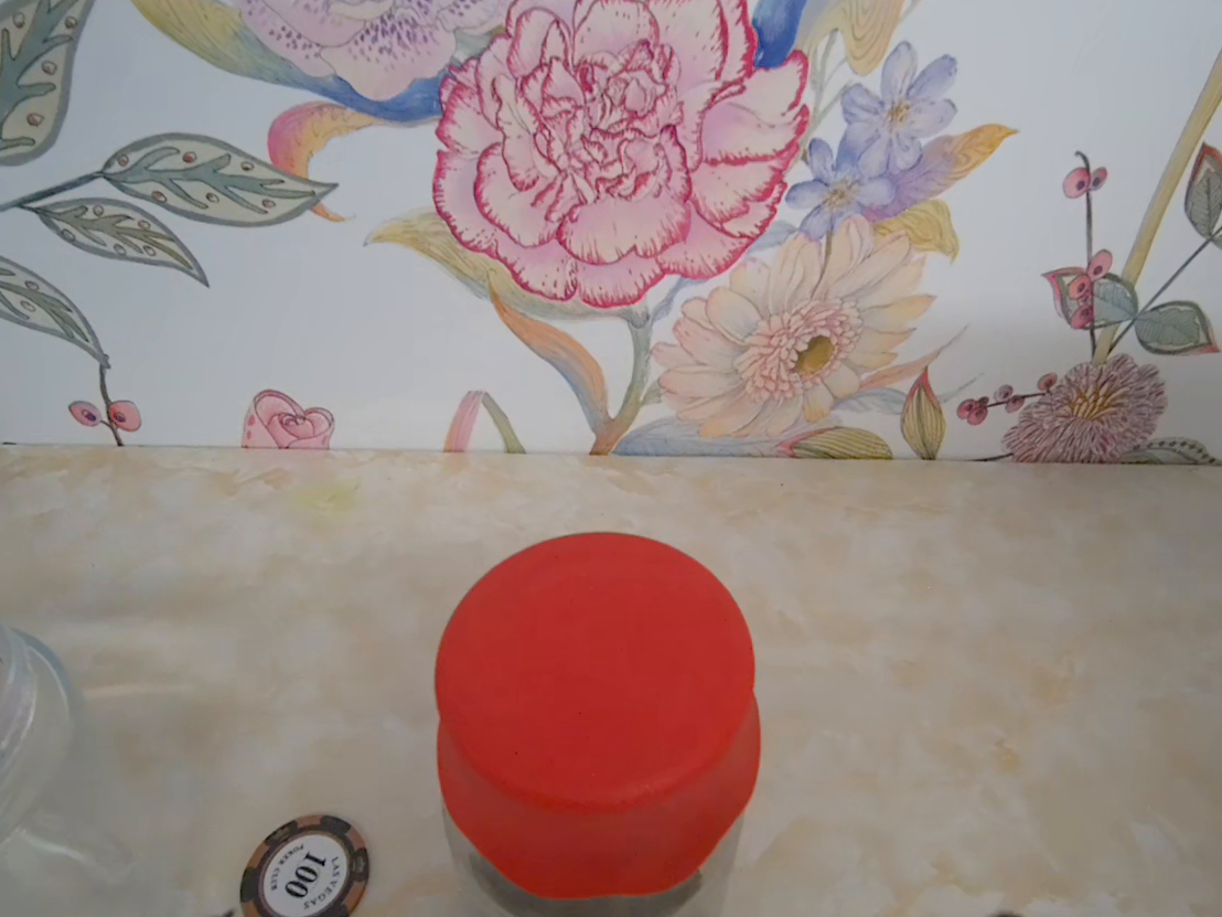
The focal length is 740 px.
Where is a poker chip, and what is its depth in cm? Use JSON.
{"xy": [307, 881], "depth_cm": 24.3}
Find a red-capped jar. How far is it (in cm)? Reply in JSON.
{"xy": [599, 770], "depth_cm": 13.1}
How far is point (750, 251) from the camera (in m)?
0.350
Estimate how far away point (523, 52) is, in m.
0.293
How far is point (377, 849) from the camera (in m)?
0.255
